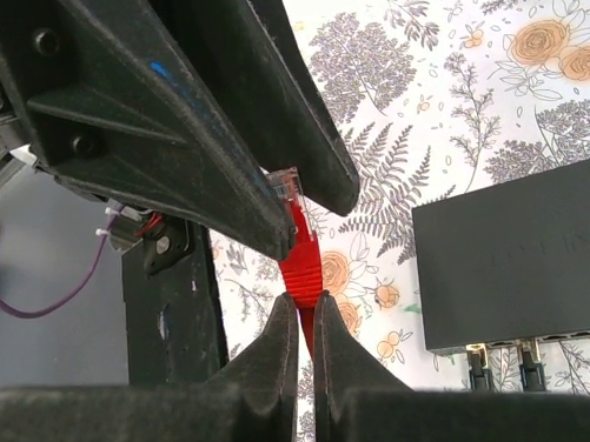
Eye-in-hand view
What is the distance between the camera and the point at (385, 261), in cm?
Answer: 34.8 centimeters
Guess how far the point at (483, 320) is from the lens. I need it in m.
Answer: 0.266 meters
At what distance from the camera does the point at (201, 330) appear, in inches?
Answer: 17.2 inches
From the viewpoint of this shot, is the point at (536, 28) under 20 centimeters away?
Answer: nope
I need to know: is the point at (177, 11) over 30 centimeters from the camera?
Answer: nope
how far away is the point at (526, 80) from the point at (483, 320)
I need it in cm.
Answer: 18.7 centimeters
